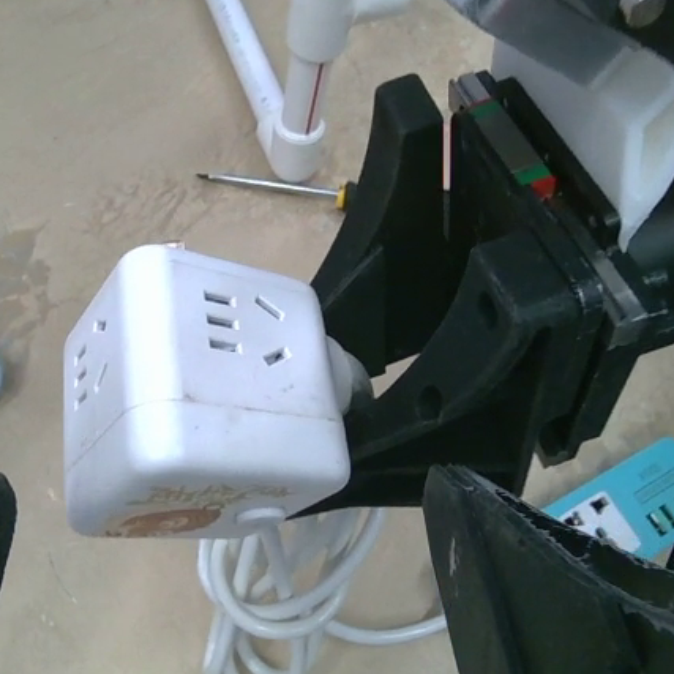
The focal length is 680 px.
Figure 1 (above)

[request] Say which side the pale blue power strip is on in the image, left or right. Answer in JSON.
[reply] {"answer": "right"}
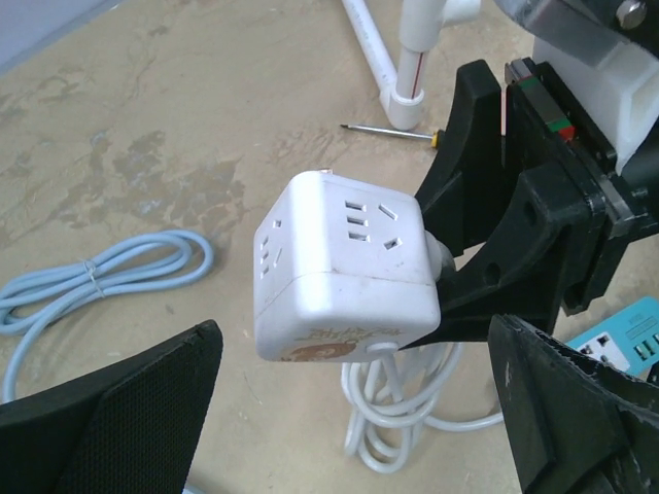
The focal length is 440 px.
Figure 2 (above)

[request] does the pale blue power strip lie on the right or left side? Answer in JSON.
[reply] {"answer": "right"}
